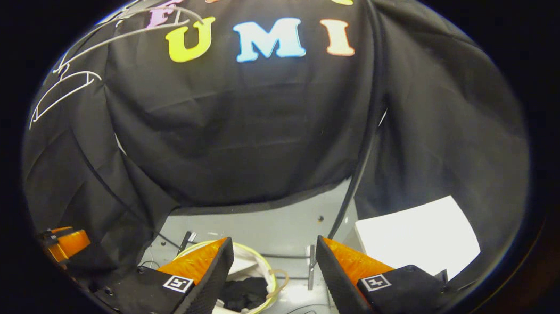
**I'd like the distance from the camera to the spot at pixel 192,168.
A) 65.3 cm
B) 44.7 cm
C) 95.5 cm**
C

**Less than 50 cm from the camera: is that where the spot at pixel 180,206 is?
A) Yes
B) No**
B

**Distance of the spot at pixel 304,208 relative to the spot at pixel 401,170?
A) 72.5 cm
B) 157.2 cm
C) 33.4 cm**
A

